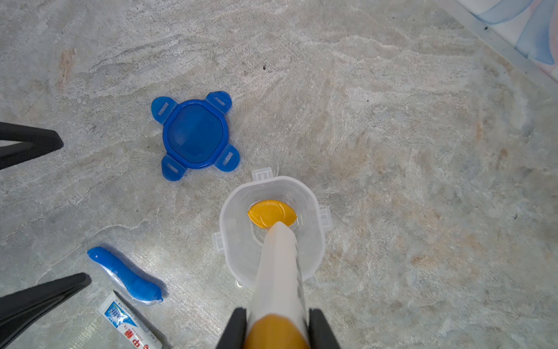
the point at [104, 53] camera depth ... 33.9 centimeters
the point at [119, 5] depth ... 34.7 centimeters
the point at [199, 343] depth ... 29.8 centimeters
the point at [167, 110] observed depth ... 32.2 centimeters
